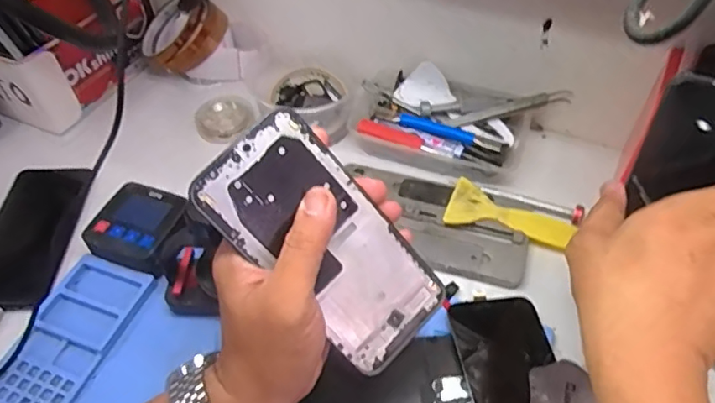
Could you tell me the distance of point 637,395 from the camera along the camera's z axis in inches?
11.03

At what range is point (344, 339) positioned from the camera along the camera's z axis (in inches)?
12.78

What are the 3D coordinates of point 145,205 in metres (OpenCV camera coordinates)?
(-0.181, 0.003, 0.469)

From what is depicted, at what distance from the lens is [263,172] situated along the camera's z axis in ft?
0.974

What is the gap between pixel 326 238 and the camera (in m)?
0.295

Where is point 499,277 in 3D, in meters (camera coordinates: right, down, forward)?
(0.117, 0.062, 0.448)

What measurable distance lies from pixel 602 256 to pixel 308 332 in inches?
7.06

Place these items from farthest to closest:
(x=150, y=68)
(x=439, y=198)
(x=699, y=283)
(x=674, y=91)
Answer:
(x=150, y=68) → (x=439, y=198) → (x=674, y=91) → (x=699, y=283)

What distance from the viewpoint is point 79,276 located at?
1.491ft

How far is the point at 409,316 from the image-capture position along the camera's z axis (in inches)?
13.36

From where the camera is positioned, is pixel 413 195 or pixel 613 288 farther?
pixel 413 195

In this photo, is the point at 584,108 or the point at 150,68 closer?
the point at 584,108

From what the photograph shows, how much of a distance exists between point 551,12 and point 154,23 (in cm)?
44.2

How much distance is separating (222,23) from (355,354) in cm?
43.5

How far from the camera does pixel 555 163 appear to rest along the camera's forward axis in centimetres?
55.3

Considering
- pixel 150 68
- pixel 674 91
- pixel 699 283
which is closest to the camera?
pixel 699 283

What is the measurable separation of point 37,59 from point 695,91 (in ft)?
1.818

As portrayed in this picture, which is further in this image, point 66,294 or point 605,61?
point 605,61

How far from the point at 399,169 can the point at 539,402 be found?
0.251m

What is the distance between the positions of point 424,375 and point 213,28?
42.4 cm

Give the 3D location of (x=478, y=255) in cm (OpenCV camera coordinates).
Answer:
(10.2, 4.6, 46.2)

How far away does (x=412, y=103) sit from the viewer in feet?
1.851

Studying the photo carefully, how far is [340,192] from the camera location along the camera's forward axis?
1.024 ft
